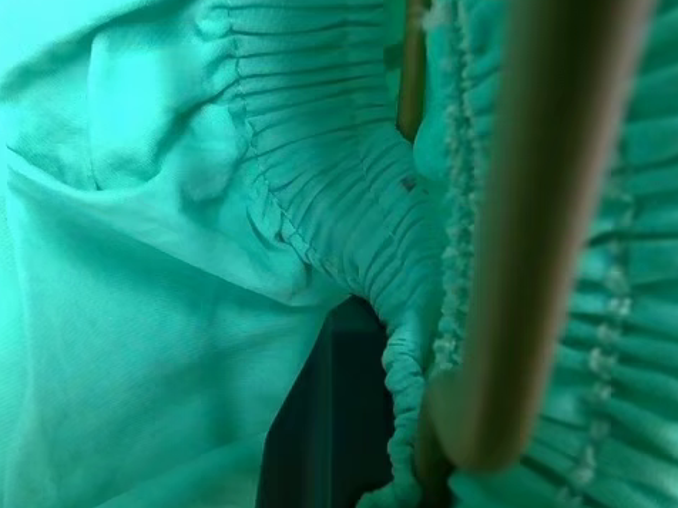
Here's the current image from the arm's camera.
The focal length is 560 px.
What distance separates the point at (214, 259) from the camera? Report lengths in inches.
Somewhere near 3.6 in.
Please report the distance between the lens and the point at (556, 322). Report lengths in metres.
About 0.061 m.
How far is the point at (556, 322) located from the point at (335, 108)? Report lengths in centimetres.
Approximately 4.8 cm.
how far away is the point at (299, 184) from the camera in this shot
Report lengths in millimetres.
The depth is 90 mm.
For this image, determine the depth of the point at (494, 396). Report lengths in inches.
Estimated at 2.5 in.
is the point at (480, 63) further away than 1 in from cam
Yep.
